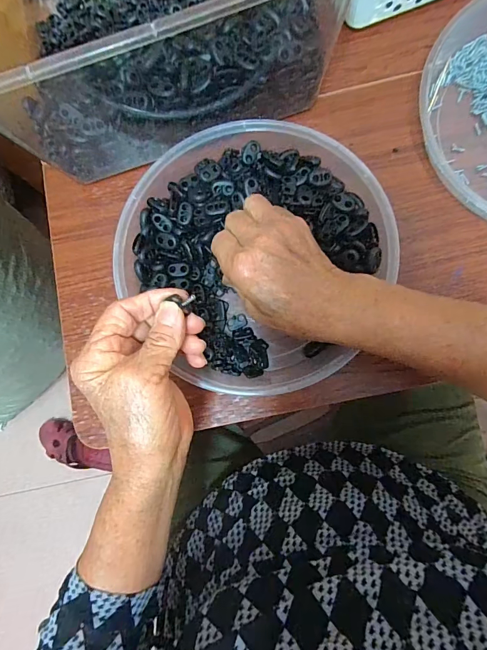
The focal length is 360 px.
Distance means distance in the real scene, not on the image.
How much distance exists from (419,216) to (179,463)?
0.956 feet

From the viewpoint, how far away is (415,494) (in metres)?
0.324

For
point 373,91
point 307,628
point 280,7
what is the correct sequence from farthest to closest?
1. point 373,91
2. point 280,7
3. point 307,628

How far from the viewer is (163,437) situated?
0.701ft

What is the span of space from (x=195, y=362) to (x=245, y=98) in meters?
0.227

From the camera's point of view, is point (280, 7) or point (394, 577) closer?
point (394, 577)

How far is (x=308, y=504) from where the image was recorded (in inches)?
12.17

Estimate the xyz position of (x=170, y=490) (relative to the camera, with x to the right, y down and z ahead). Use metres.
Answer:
(-0.049, 0.110, 0.241)

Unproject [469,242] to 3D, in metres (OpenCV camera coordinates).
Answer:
(0.203, -0.075, 0.326)

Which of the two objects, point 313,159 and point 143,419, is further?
point 313,159

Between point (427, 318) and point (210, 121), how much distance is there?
0.813 ft

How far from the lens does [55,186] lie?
0.367 metres

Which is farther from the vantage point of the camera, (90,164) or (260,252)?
(90,164)

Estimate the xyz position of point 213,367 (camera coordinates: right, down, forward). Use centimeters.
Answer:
(-2.5, 3.6, 30.8)

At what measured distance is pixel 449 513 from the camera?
0.316 metres

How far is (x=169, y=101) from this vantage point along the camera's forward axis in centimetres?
28.3

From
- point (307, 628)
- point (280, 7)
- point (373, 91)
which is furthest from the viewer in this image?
point (373, 91)

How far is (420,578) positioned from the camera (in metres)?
0.211

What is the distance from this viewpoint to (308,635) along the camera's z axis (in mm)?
204

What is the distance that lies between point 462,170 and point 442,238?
6.5 cm

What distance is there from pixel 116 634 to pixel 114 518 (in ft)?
0.300

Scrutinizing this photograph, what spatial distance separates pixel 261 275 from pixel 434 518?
253 mm

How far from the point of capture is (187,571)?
0.332 m
